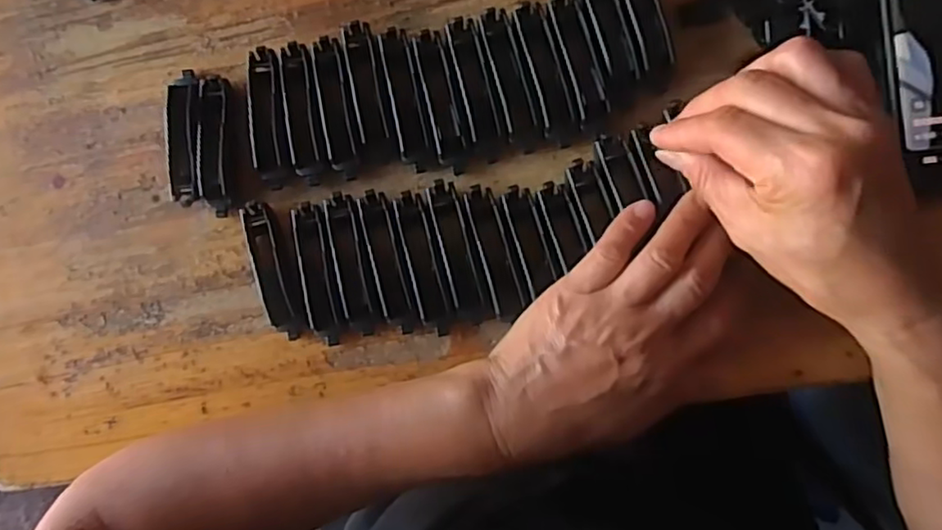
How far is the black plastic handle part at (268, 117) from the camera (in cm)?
34.6
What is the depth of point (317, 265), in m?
0.33
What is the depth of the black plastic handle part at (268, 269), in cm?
34.2
